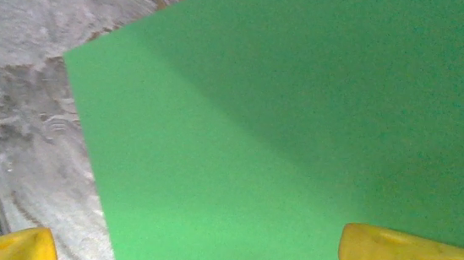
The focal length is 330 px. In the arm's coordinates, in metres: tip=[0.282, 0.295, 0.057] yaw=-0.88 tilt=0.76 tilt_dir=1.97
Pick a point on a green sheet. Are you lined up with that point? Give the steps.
Green sheet: pixel (282, 108)
Spot straight below the gripper: (269, 193)
Offset right in the picture ~ 0.005 m
Offset up in the picture ~ 0.032 m
Picture right, in the arm's axes = (cos(yaw), sin(yaw)) = (cos(-0.88), sin(-0.88)) = (0.637, -0.771)
Picture up, in the arm's axes = (-sin(yaw), cos(yaw)) = (0.771, 0.637)
Move = offset right * picture right + offset up * picture up = 0.005 * (0.637, -0.771) + 0.032 * (0.771, 0.637) = (0.028, 0.017) m
Target = tip + move = (0.282, 0.295) + (0.028, 0.017) = (0.310, 0.312) m
Length of the move = sqrt(0.028**2 + 0.017**2) = 0.033 m
Lined up (within 0.02 m)? 0.033 >= 0.02, so no
